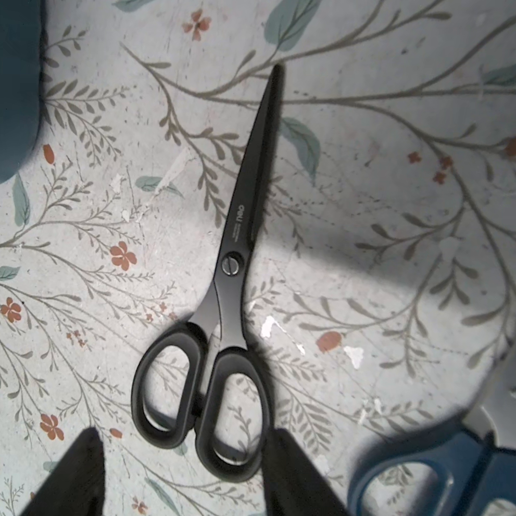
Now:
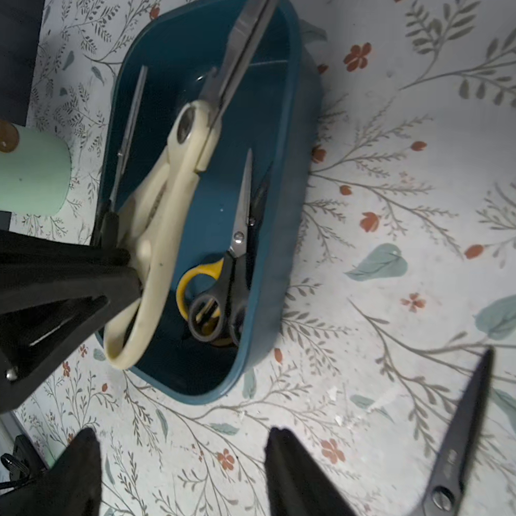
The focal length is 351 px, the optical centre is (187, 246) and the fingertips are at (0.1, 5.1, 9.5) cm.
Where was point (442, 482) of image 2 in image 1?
[232, 247]
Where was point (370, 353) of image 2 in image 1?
[153, 114]
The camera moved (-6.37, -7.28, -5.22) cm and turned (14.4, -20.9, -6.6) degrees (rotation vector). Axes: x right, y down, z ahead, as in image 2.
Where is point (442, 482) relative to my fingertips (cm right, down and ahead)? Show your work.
Same point in image 1: (232, 247)
Lens distortion: small, but non-square pixels can throw off triangulation
Depth ≈ 18.4 cm
Right of the camera ≈ 13.5 cm
Down from the camera ≈ 11.6 cm
From the fingertips = (right, down, depth) − fingertips = (13.5, 11.6, 18.4) − (0.1, 5.1, 9.5) = (13.4, 6.5, 8.9) cm
If I closed now, would that point be between the fingertips? no
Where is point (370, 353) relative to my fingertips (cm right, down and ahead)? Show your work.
Same point in image 1: (153, 114)
Lens distortion: small, but non-square pixels can throw off triangulation
Depth ≈ 21.2 cm
Right of the camera ≈ 11.1 cm
Down from the camera ≈ 6.0 cm
From the fingertips = (right, down, depth) − fingertips = (11.1, 6.0, 21.2) − (0.1, 5.1, 9.5) = (11.0, 0.9, 11.7) cm
If I closed now, would that point be between the fingertips? no
